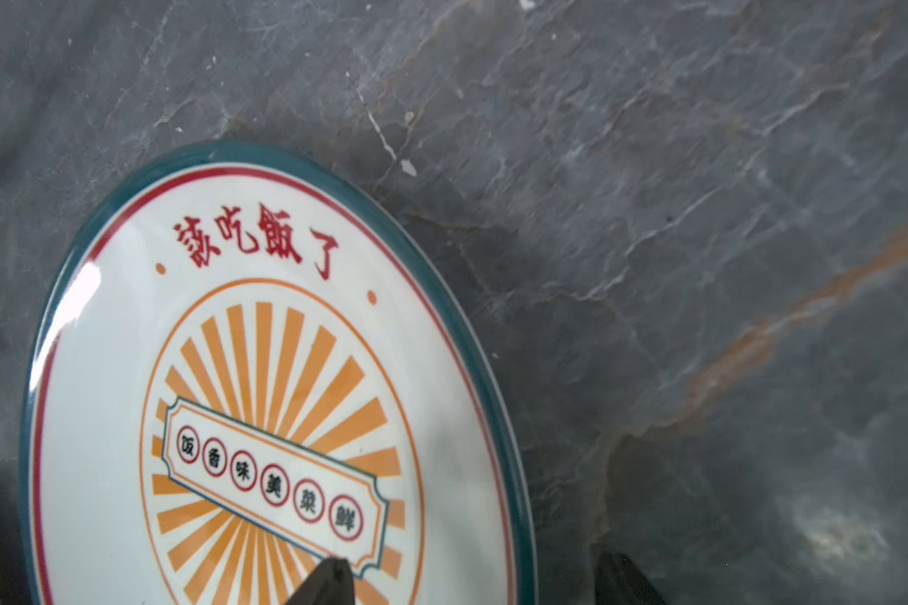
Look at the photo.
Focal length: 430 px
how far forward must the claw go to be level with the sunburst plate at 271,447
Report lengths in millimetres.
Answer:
46 millimetres
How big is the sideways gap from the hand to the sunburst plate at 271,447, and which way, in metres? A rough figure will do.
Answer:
0.06 metres left
